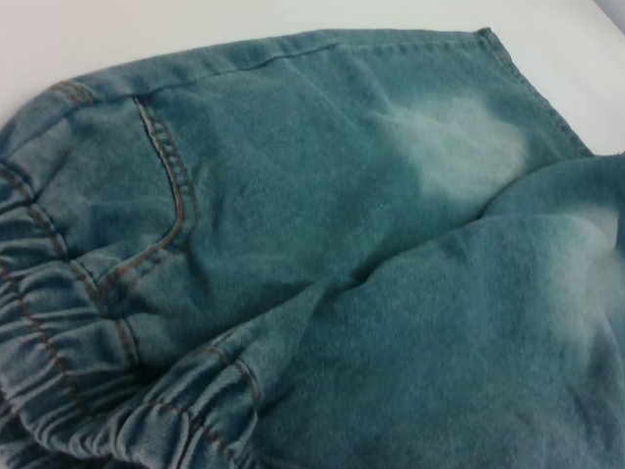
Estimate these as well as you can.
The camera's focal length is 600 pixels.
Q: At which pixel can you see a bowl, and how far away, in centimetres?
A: bowl not visible
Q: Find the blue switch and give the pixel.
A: not found
Q: Is it the surface at <491, 100> or the surface at <133, 98> that's farther from the camera?
A: the surface at <491, 100>
Q: Give a pixel on the waistband, and its distance along the optical axis in centimetres.
A: <56, 324>, 19.6 cm
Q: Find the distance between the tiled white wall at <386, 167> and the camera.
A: tiled white wall not visible
